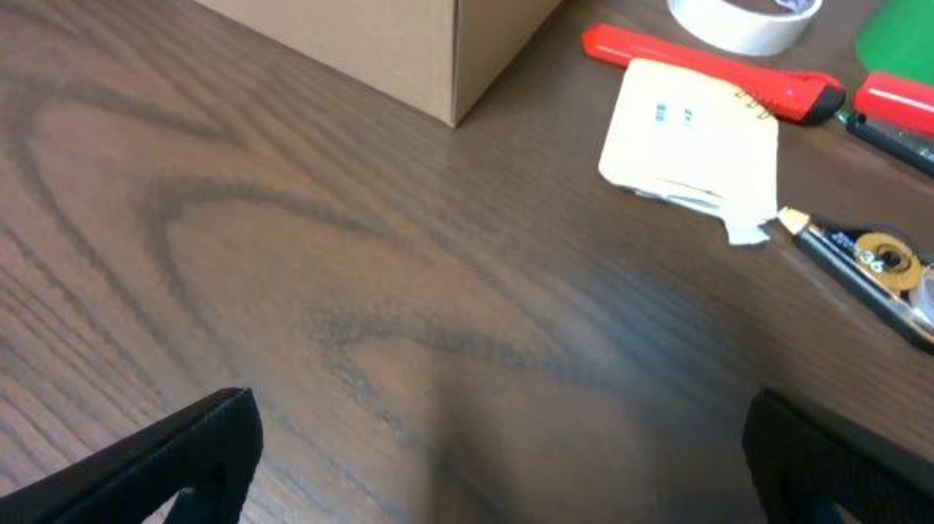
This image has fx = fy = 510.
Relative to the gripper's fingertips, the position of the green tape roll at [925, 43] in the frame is higher.
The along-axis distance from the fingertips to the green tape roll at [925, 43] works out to 0.23 meters.
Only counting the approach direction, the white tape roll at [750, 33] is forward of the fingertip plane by 0.25 meters.
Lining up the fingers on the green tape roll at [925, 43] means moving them 0.24 meters to the right and 0.05 meters up.
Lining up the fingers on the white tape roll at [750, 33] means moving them 0.15 meters to the right and 0.06 meters up.
